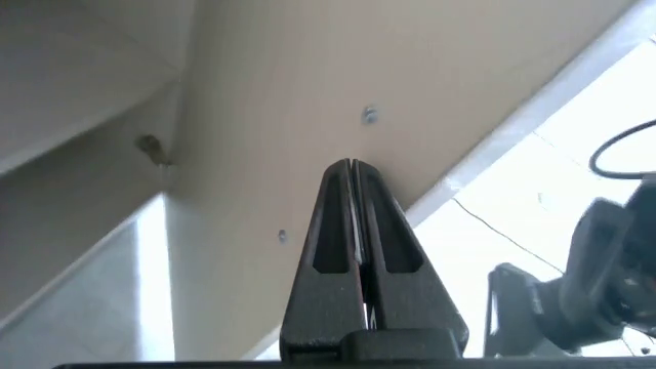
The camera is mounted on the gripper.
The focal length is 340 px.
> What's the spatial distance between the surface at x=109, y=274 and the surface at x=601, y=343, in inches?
32 in
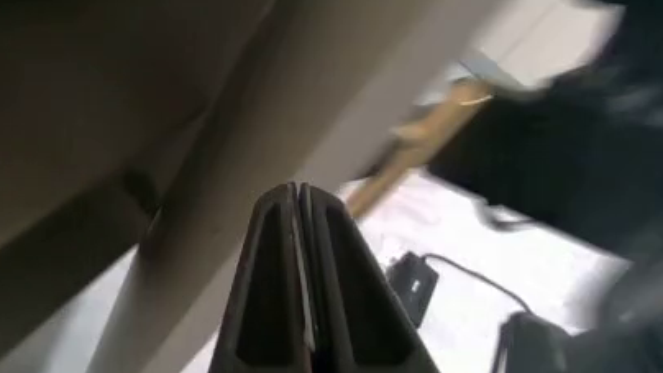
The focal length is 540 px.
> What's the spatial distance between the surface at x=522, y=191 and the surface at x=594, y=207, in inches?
1 in
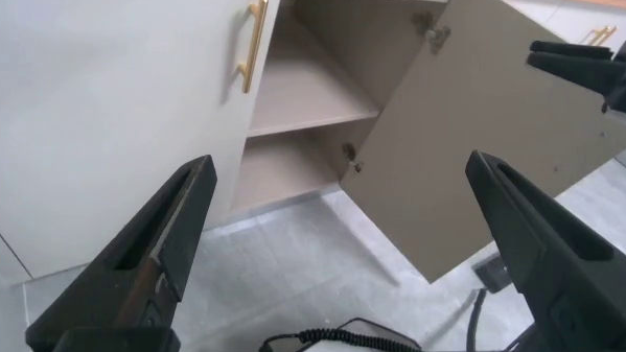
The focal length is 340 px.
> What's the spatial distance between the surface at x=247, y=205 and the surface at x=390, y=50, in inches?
21 in
